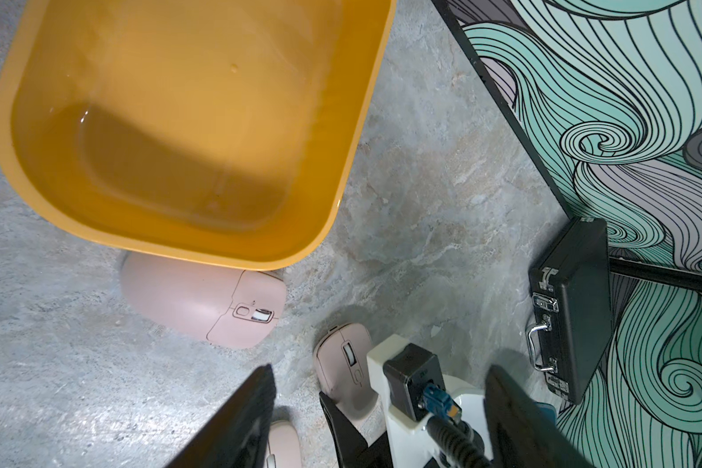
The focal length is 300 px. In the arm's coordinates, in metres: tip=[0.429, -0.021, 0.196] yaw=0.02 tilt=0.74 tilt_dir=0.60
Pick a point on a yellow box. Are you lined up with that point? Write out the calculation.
Yellow box: at (49, 50)
Going straight down, the gripper lands at: (249, 266)
Error right in the image ≈ -0.088 m
Error up in the image ≈ 0.113 m
Image right, in the arm's axes = (cos(yaw), sin(yaw)) = (cos(0.02), sin(0.02)) = (1.000, 0.020)
Image up, in the arm's axes = (-sin(yaw), cos(yaw)) = (-0.020, 1.000)
Move = error right × image right + error up × image up = -0.088 × (1.000, 0.020) + 0.113 × (-0.020, 1.000) = (-0.090, 0.111) m
New position = tip + move = (0.429, -0.021) + (-0.090, 0.111) = (0.339, 0.090) m
Length of the move = √((-0.090)² + 0.111²) = 0.143 m
Lined up (within 0.02 m)? 0.143 ≥ 0.02, so no
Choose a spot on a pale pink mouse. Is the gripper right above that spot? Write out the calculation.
Pale pink mouse: at (345, 360)
Going straight down, the gripper lands at: (249, 266)
Error right in the image ≈ 0.087 m
Error up in the image ≈ -0.105 m
Image right, in the arm's axes = (cos(yaw), sin(yaw)) = (cos(0.02), sin(0.02)) = (1.000, 0.020)
Image up, in the arm's axes = (-sin(yaw), cos(yaw)) = (-0.020, 1.000)
Move = error right × image right + error up × image up = 0.087 × (1.000, 0.020) + (-0.105) × (-0.020, 1.000) = (0.089, -0.103) m
New position = tip + move = (0.429, -0.021) + (0.089, -0.103) = (0.518, -0.124) m
Length of the move = √(0.089² + (-0.103)²) = 0.136 m
Lined up (within 0.02 m)? 0.136 ≥ 0.02, so no
